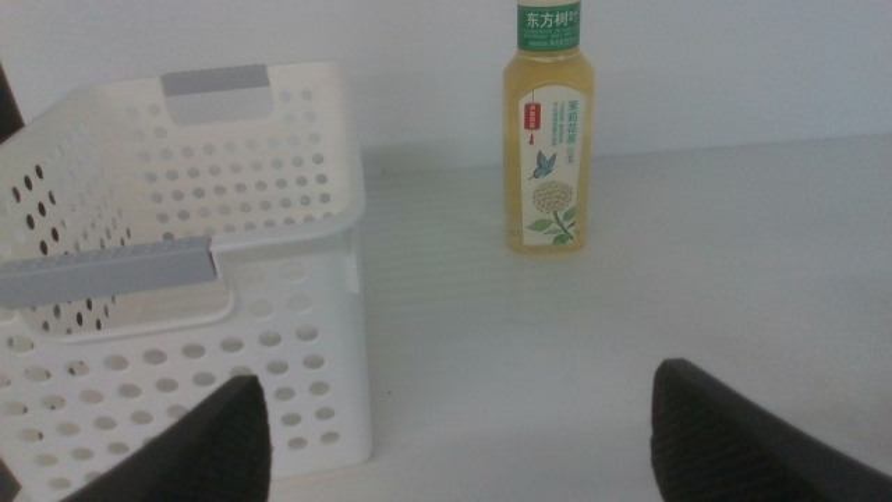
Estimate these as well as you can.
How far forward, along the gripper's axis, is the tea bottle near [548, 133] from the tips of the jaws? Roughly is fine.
13 inches from the fingertips.
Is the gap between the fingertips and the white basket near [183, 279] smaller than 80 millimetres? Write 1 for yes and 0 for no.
0
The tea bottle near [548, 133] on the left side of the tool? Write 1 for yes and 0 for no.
0
